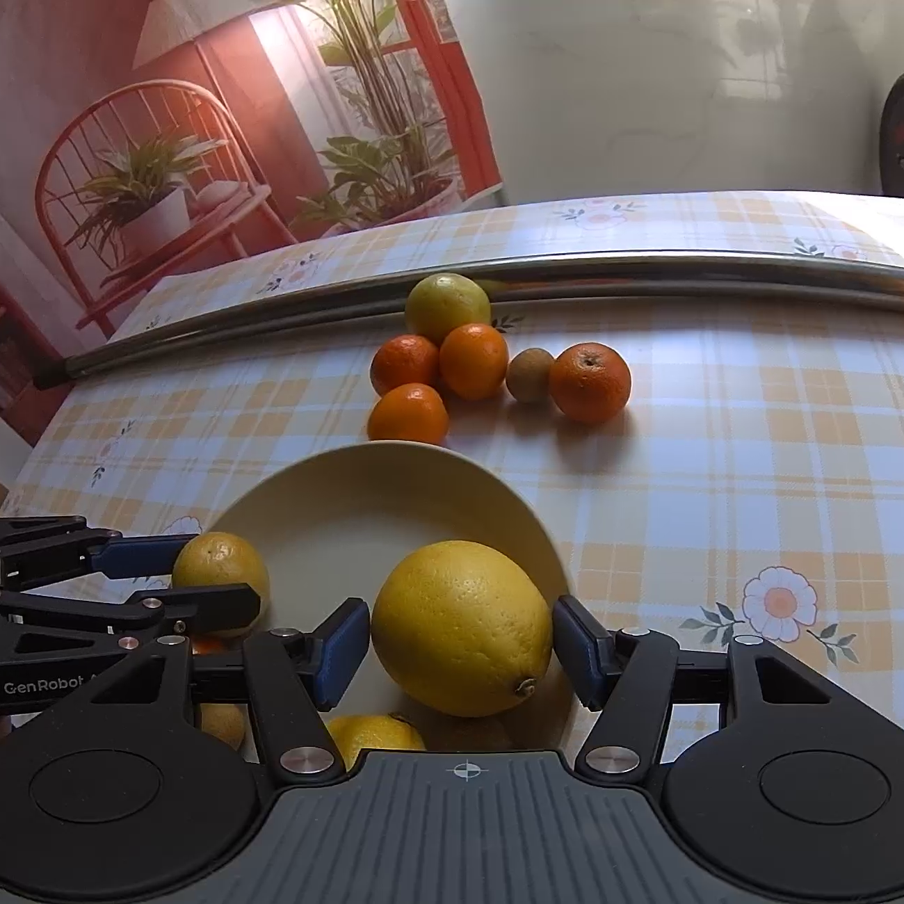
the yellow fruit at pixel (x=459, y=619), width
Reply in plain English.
Probably around 4.6 centimetres.
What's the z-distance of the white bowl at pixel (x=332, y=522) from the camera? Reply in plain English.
Looks like 23.9 centimetres.
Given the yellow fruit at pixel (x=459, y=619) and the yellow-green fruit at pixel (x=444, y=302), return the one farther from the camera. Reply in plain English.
The yellow-green fruit is farther.
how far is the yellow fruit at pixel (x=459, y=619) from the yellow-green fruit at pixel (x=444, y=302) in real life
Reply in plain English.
Around 19.1 centimetres, point to point.
